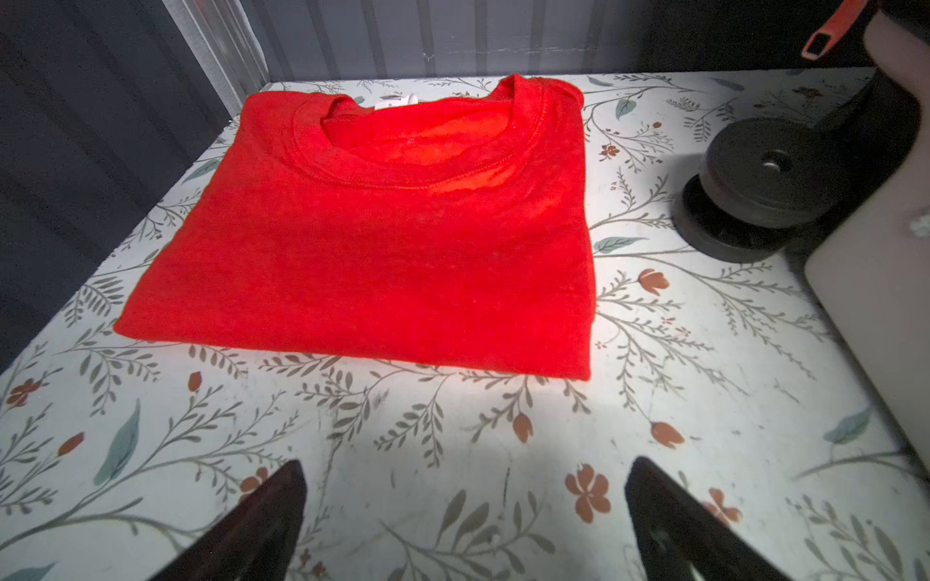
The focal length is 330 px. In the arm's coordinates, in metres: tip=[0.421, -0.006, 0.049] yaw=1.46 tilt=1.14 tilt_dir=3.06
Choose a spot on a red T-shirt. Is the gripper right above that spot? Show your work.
Red T-shirt: pixel (385, 235)
Spot straight below the gripper: (469, 500)
Error right in the image ≈ -0.042 m
Error up in the image ≈ 0.117 m
Image right, in the arm's axes = (cos(yaw), sin(yaw)) = (cos(1.46), sin(1.46)) = (0.111, 0.994)
Image up, in the arm's axes = (-sin(yaw), cos(yaw)) = (-0.994, 0.111)
Move = error right × image right + error up × image up = -0.042 × (0.111, 0.994) + 0.117 × (-0.994, 0.111) = (-0.121, -0.029) m
Goal = tip + move = (0.421, -0.006) + (-0.121, -0.029) = (0.300, -0.035) m
Distance to move = √((-0.121)² + (-0.029)²) = 0.124 m
Lined up (within 0.02 m)? 0.124 ≥ 0.02, so no
